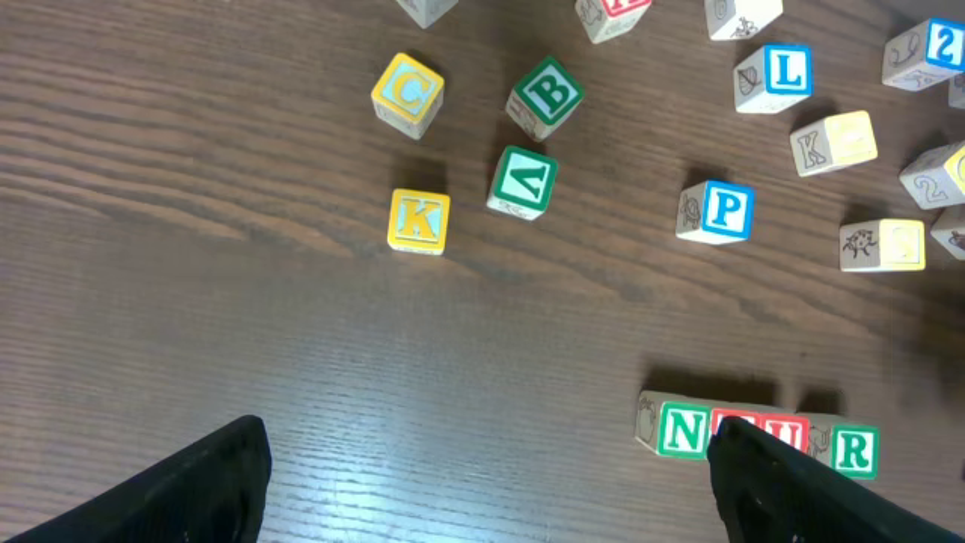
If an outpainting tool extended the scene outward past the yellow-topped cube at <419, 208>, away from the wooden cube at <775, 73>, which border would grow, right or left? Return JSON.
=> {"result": "left"}
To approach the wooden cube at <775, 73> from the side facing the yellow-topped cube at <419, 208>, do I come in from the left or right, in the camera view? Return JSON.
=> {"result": "left"}
